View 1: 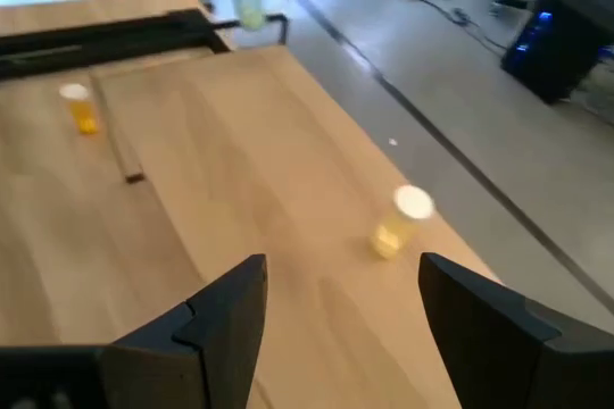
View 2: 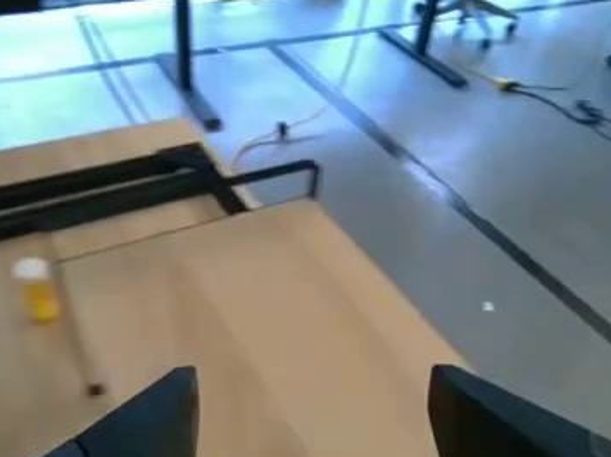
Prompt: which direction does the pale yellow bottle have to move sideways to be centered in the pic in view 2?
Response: right

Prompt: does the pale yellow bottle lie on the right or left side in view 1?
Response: right

